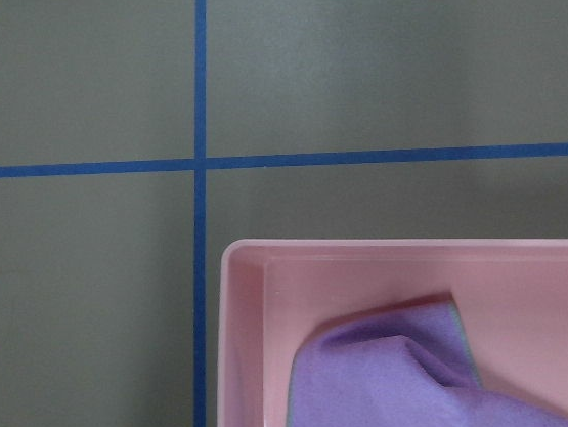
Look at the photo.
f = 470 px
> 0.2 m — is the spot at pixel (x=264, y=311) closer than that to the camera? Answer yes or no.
No
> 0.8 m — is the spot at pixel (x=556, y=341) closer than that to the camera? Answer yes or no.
Yes
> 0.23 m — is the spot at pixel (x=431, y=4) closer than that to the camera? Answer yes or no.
No
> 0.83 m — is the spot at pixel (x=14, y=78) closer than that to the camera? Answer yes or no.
Yes
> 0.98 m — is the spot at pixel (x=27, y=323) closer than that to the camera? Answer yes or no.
Yes
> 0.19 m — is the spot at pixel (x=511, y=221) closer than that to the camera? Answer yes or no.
No
